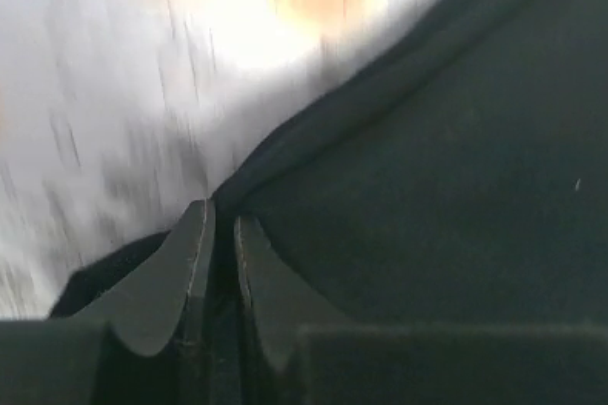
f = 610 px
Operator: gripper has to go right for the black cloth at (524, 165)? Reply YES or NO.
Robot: YES
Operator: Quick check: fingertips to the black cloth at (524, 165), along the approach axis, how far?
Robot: 0.019 m
